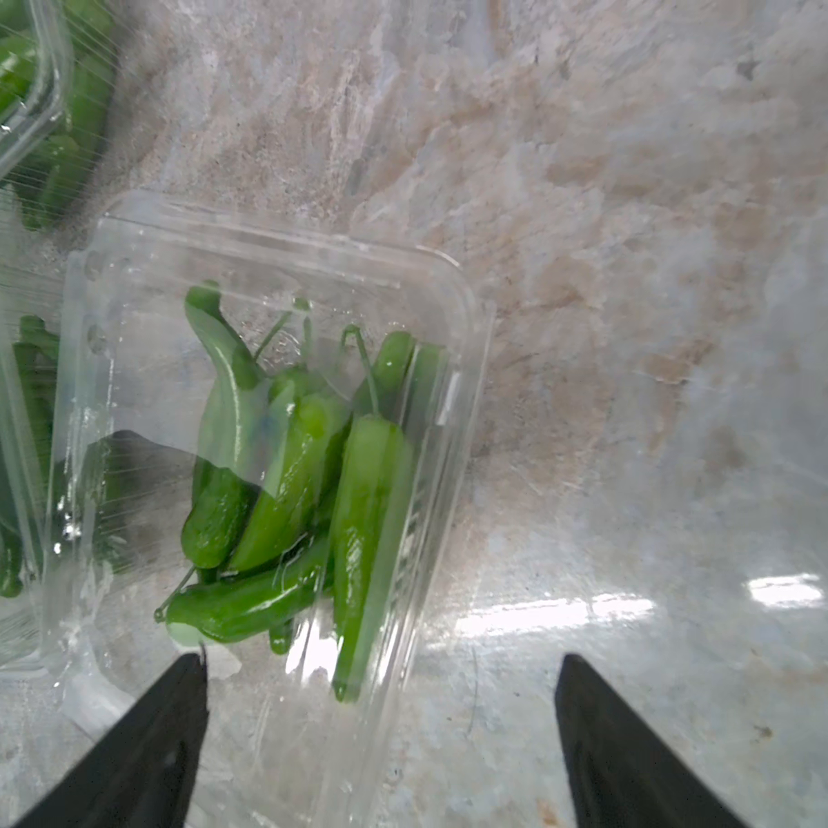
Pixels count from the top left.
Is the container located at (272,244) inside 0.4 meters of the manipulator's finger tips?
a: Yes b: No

a

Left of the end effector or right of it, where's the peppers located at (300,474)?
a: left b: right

a

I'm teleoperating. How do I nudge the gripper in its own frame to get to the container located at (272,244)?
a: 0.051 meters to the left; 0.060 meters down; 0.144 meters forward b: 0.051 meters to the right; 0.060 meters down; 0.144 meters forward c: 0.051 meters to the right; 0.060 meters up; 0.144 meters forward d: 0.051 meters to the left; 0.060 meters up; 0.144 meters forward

d

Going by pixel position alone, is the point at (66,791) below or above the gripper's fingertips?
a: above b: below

b

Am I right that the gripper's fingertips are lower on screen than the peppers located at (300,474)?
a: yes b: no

a

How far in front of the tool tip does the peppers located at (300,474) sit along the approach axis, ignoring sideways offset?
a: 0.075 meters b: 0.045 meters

a

